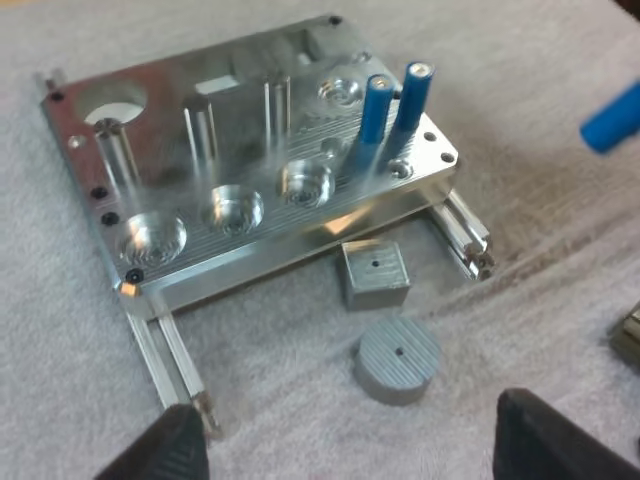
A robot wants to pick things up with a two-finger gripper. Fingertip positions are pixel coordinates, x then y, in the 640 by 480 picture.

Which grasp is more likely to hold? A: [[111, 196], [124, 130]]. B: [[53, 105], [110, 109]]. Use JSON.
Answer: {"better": "A", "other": "misses"}

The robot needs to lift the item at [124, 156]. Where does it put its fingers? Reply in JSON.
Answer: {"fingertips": [[67, 160], [168, 165]]}

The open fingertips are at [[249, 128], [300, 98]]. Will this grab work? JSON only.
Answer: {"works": true}

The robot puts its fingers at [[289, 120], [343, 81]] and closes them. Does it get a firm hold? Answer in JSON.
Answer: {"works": false, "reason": "finger_hits_object"}

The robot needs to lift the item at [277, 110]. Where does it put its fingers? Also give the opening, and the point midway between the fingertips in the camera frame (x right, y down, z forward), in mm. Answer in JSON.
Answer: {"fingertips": [[248, 113], [304, 115]], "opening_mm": 38, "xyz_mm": [-39, -94, 418]}

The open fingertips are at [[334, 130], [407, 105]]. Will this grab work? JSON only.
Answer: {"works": false, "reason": "blocked"}

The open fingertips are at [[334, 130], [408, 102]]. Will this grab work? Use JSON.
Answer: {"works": false, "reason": "blocked"}

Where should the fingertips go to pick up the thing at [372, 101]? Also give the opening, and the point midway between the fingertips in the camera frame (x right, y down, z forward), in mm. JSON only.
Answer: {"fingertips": [[352, 86], [396, 149]], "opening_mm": 64, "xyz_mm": [28, -91, 416]}

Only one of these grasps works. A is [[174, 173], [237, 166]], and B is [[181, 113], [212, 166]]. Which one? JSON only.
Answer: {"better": "B", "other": "misses"}

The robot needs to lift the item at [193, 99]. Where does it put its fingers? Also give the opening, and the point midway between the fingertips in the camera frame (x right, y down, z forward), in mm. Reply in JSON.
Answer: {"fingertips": [[171, 140], [231, 134]], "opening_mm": 39, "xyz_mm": [-85, -74, 398]}

